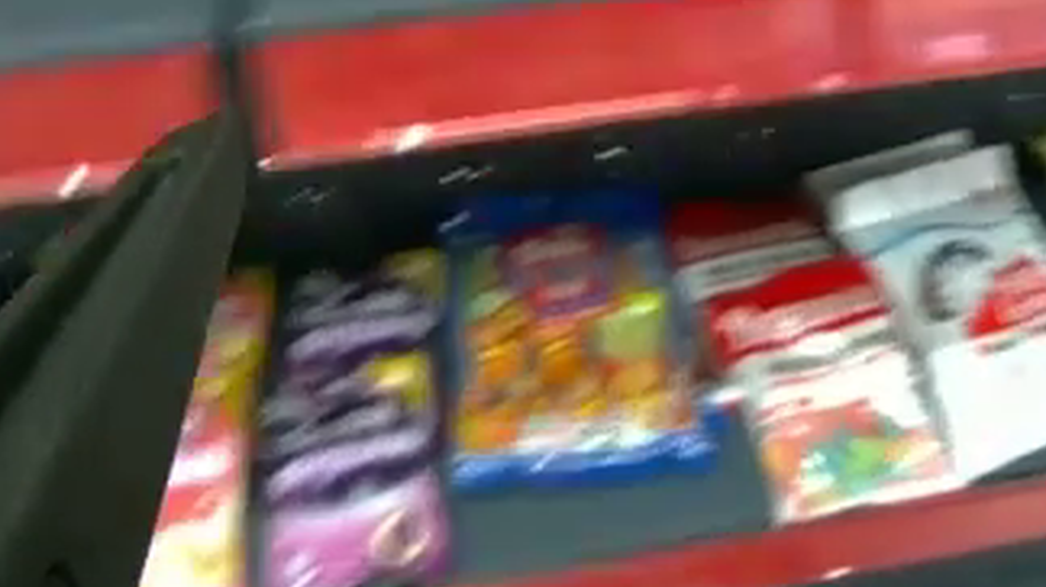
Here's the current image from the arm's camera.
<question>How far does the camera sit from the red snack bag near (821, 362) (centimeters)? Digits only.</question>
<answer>69.4</answer>
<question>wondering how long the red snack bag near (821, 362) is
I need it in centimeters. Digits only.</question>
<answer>16.2</answer>
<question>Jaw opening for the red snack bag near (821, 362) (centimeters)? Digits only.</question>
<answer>11.4</answer>
